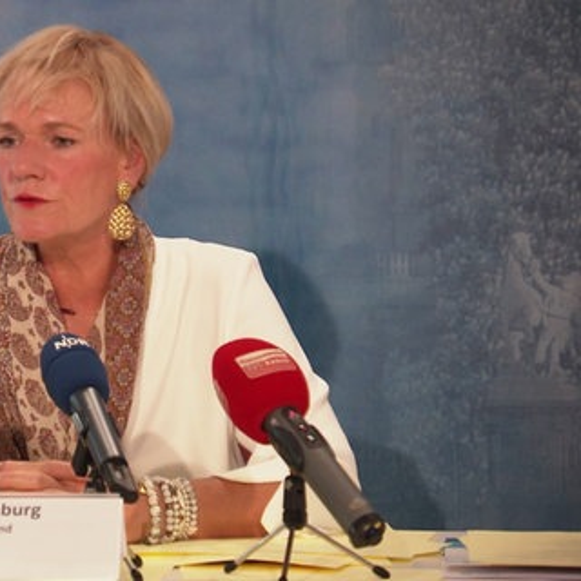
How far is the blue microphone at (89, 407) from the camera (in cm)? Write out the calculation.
Edge pixels: (67, 333), (126, 502)
Actual size across the line of sight ~ 14.6 cm
Apparent size = sqrt((126 - 67)**2 + (502 - 333)**2) = 179 px
Focal length ~ 5600 px
Depth = focal length * actual size / apparent size = 5600 * 14.6 / 179 = 456.8 cm
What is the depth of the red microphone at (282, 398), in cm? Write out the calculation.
Edge pixels: (242, 338), (358, 548)
Actual size across the line of sight ~ 19.4 cm
Apparent size = sqrt((358 - 242)**2 + (548 - 338)**2) = 240 px
Depth = focal length * actual size / apparent size = 5600 * 19.4 / 240 = 452.7 cm
